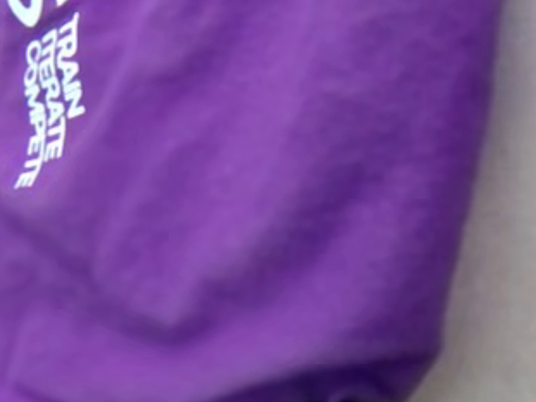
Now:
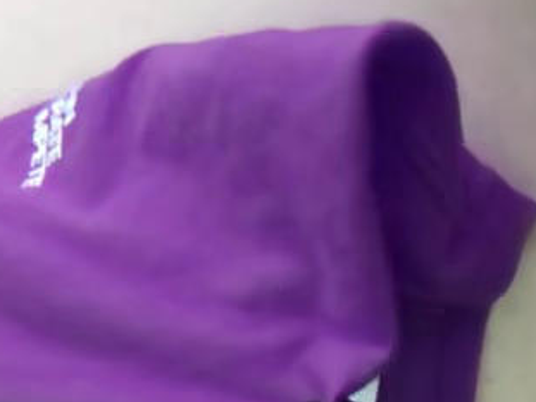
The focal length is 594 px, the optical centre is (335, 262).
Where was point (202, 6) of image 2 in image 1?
out of view
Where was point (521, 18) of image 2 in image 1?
out of view
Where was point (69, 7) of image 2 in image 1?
out of view
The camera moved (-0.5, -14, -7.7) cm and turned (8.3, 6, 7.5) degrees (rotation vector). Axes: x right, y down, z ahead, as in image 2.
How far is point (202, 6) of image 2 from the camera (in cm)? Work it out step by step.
In image 1: out of view, so can't triangulate
Estimated depth ≈ 19.0 cm
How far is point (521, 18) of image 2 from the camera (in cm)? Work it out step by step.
In image 1: out of view, so can't triangulate
Estimated depth ≈ 16.7 cm
